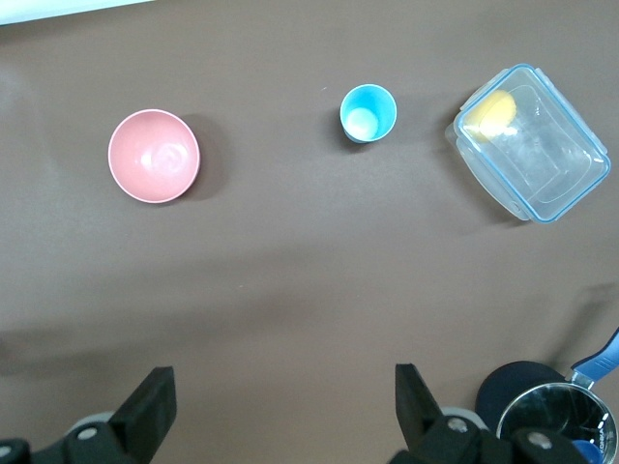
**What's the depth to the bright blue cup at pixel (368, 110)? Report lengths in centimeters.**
57.0cm

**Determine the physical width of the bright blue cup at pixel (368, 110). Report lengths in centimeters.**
7.9cm

